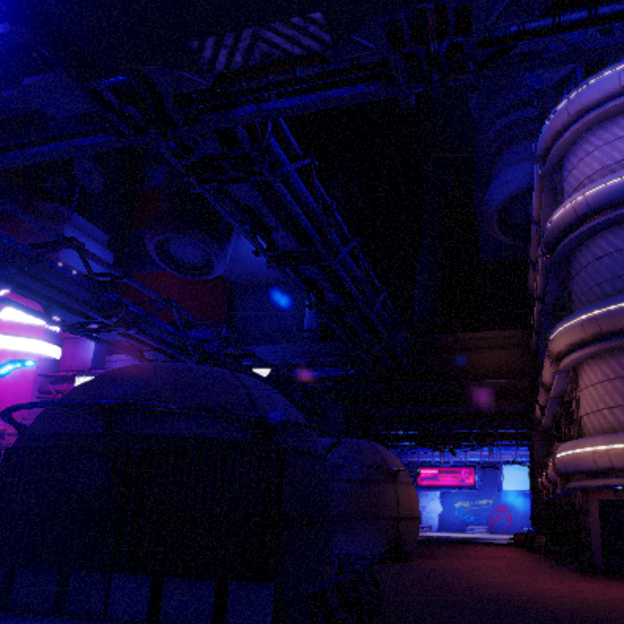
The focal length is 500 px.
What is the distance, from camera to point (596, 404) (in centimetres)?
1668

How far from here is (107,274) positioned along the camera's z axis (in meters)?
20.8

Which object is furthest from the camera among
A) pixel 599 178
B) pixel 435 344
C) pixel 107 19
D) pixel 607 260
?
pixel 435 344

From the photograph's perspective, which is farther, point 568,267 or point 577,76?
point 577,76

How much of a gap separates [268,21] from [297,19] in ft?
0.83

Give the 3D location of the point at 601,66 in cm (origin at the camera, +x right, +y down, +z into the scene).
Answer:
(3079, -2552, 5380)

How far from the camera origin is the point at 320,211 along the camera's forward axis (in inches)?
696

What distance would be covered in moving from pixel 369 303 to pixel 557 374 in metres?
8.45

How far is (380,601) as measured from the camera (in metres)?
10.4

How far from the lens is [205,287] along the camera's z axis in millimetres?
54301

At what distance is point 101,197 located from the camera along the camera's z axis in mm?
63117

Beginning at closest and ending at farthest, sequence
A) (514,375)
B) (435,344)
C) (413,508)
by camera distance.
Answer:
(413,508) < (514,375) < (435,344)

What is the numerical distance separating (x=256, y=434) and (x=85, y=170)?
2005 inches

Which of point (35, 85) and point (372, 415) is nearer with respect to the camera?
point (35, 85)

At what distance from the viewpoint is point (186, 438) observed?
9751mm

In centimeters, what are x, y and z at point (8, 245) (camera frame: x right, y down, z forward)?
(-862, -173, 1646)

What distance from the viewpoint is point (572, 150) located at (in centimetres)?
2097

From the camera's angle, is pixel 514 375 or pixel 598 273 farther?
pixel 514 375

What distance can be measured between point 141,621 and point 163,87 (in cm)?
807

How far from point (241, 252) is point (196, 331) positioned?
10086 mm

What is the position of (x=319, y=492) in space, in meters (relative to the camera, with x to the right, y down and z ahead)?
(0.18, 4.09, 10.93)

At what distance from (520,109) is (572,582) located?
2857cm

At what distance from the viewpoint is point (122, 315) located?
20337mm
